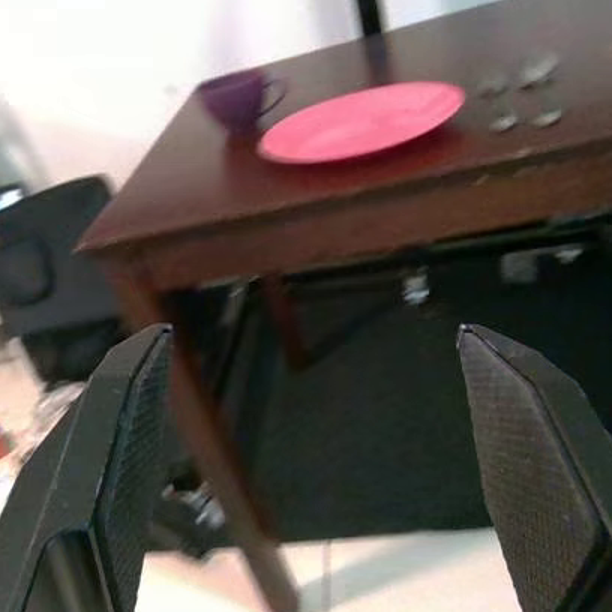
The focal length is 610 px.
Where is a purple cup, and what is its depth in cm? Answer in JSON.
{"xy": [234, 96], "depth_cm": 73.7}
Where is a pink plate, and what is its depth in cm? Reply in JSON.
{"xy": [366, 122], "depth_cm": 64.7}
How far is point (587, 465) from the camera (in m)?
0.072
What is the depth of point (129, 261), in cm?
57.8
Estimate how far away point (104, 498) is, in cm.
7.0
